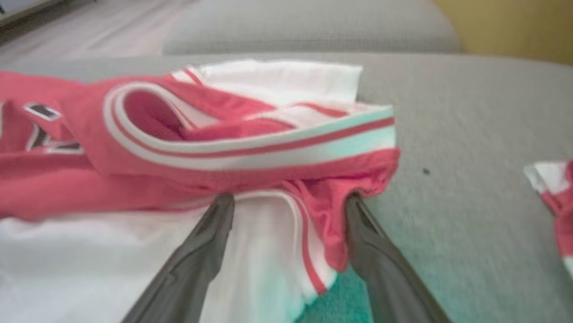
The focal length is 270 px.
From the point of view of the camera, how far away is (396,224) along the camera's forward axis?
127 mm

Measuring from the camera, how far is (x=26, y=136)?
0.494ft

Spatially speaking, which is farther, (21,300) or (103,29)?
(103,29)

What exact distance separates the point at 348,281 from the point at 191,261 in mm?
68

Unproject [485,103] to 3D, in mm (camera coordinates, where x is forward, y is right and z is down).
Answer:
(209, 156, -45)

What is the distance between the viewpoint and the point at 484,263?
113 millimetres

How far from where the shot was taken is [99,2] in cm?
234.0

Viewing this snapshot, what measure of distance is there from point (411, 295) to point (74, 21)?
2673 millimetres

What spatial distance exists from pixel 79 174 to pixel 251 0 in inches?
20.93

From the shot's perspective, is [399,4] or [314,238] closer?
[314,238]

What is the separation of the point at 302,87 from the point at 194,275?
168mm

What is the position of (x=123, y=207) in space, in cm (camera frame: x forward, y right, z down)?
(12.4, -7.8, 2.2)

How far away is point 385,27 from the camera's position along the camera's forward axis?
0.45m

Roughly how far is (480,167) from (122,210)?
19.6 cm

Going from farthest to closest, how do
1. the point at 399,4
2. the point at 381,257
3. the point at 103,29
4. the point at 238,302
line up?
the point at 103,29, the point at 399,4, the point at 238,302, the point at 381,257

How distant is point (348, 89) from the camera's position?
19.9cm

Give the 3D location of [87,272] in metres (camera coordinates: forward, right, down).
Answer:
(0.110, -0.087, 0.048)

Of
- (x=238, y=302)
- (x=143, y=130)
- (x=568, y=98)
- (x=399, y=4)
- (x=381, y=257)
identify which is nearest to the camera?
(x=381, y=257)

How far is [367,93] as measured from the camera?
8.65 inches

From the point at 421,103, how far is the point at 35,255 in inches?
9.93

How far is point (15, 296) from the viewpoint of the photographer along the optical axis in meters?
0.10

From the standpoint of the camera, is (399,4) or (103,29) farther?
(103,29)

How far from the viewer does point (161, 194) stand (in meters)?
0.12
